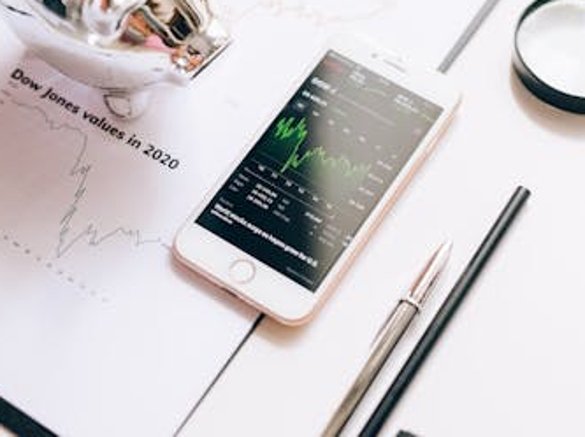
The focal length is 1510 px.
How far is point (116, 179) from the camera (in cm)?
64.1
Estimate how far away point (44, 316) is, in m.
0.614
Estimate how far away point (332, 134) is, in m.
0.645
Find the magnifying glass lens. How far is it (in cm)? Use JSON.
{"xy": [584, 48], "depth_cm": 66.6}
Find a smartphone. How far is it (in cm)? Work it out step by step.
Position in the image: (318, 178)
Edges: (227, 290), (406, 69)
Size in the image = √((406 − 227)² + (290 − 69)²) = 284 px
Actual size ≈ 12.0 cm
Distance from the camera = focal length × actual size / size in the image = 1510 × 12.0 / 284 = 63.8 cm
